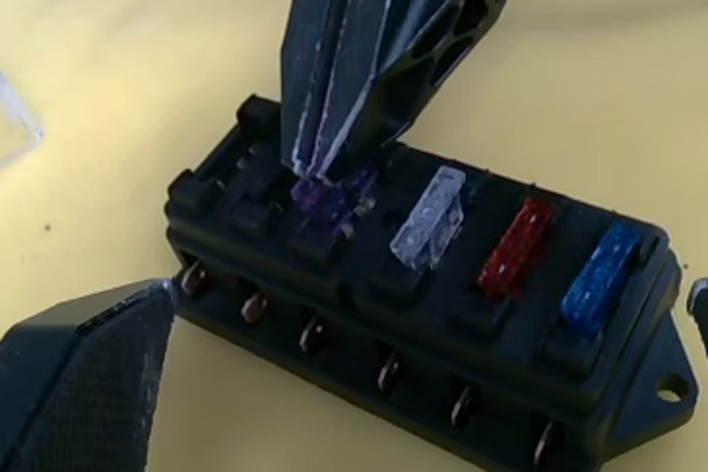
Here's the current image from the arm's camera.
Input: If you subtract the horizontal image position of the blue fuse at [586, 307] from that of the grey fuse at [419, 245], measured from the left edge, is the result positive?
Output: no
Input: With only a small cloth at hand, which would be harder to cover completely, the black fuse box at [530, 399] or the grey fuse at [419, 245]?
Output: the black fuse box
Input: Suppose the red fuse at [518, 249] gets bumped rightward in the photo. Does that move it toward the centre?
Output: no
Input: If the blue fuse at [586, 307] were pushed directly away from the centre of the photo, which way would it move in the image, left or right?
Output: right
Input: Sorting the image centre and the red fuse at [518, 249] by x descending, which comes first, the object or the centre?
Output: the object
